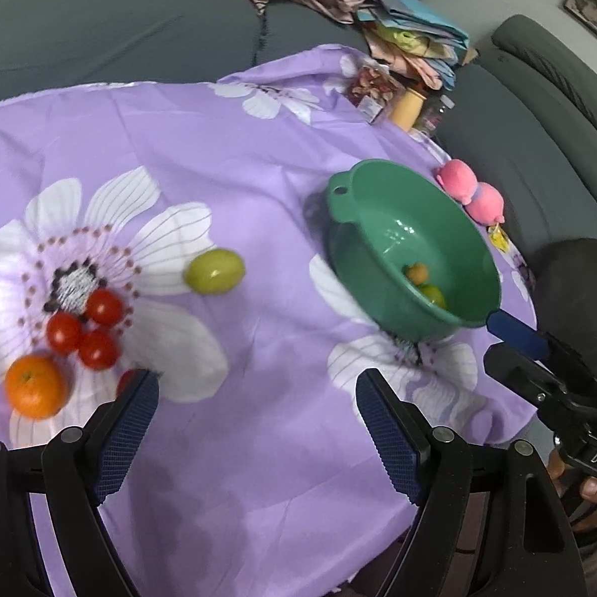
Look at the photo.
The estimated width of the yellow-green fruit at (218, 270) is forty-two millimetres.
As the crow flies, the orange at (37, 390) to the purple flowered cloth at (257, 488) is one hundred forty-seven millimetres.
